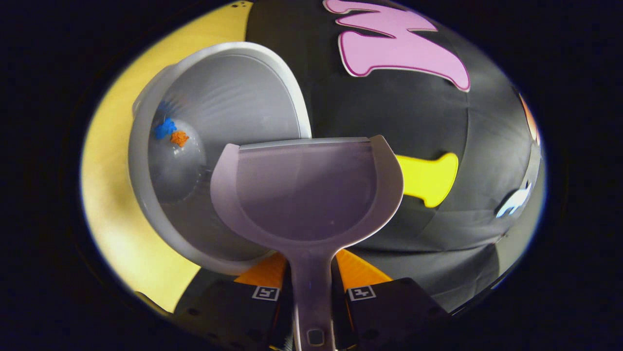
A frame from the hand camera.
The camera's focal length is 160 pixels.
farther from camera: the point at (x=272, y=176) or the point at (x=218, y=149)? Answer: point at (x=218, y=149)
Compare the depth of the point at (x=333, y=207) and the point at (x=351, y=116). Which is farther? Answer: point at (x=351, y=116)
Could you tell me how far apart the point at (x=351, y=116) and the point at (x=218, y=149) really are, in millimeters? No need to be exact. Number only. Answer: 339
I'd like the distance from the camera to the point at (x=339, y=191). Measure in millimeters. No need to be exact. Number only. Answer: 170
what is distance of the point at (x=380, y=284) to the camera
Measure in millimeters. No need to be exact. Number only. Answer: 64
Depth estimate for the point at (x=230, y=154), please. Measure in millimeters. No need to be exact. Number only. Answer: 176
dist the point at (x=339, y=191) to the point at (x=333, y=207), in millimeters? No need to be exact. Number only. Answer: 21
